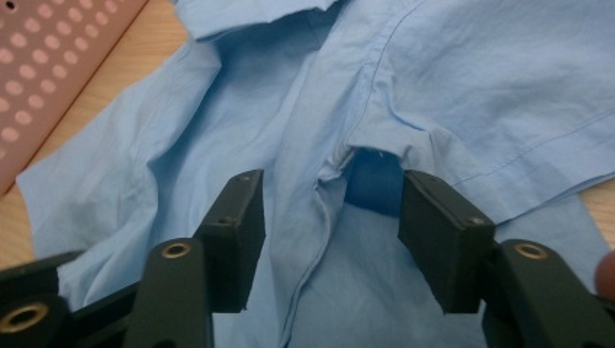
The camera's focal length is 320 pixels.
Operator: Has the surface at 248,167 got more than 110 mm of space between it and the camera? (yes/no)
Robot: Yes.
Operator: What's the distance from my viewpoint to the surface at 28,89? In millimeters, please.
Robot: About 231 mm.
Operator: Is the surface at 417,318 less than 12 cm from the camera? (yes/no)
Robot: Yes.
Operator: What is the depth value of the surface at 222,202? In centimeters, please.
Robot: About 8.0 cm.
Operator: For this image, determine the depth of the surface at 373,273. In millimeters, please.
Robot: About 102 mm.
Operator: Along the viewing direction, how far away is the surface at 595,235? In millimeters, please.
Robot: About 89 mm.
